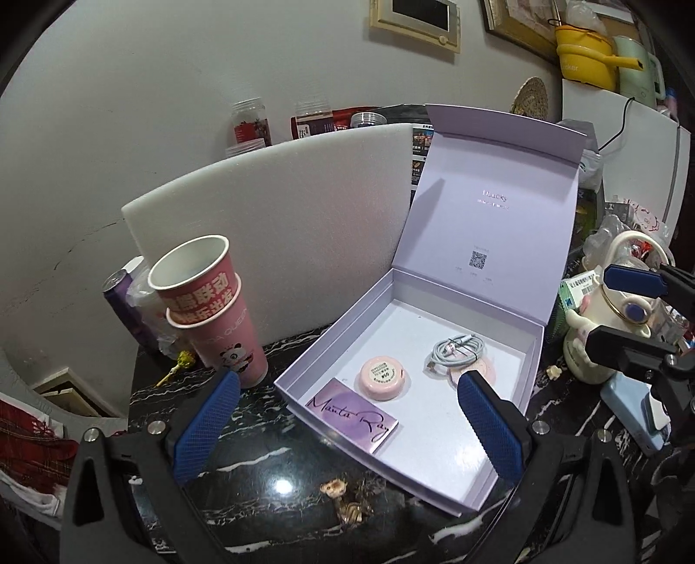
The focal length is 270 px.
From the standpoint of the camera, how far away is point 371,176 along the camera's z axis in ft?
0.944

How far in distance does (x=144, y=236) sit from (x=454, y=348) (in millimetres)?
379

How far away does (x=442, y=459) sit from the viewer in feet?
0.710

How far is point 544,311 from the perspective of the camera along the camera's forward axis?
0.825 feet

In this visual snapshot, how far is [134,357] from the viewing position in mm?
527

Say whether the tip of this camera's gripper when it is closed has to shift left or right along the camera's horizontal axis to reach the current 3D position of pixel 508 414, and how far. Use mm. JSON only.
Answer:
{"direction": "right", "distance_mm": 55}

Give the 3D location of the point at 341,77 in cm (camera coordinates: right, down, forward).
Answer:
(-0.9, -40.9, 38.1)

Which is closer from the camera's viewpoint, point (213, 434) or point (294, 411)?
point (213, 434)

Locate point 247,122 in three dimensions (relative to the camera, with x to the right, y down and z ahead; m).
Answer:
(-0.162, -0.281, 0.349)

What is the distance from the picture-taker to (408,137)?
0.904 ft

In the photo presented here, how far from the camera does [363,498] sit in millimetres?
199

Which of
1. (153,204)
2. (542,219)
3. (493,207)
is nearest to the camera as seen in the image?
(153,204)

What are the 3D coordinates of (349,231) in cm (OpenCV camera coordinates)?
(0.4, -7.5, 31.8)

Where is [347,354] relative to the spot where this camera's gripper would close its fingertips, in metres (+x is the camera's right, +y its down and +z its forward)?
(0.002, 0.042, 0.201)

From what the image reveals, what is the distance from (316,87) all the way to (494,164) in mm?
340

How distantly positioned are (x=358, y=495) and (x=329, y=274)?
259 mm

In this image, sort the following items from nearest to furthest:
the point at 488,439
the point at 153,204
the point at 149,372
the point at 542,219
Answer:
the point at 488,439, the point at 153,204, the point at 542,219, the point at 149,372

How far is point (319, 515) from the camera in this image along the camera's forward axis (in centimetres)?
18.8

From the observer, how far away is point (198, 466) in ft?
0.216

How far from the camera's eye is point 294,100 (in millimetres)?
383

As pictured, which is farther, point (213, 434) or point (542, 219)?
point (542, 219)

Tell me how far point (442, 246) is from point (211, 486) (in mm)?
404

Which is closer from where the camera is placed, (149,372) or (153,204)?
(153,204)

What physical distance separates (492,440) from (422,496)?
0.598ft

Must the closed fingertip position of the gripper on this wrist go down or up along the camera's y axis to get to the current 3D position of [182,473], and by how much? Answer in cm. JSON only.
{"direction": "down", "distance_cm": 2.0}

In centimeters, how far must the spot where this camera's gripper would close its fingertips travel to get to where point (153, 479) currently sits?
10.2

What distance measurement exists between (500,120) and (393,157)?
15.8cm
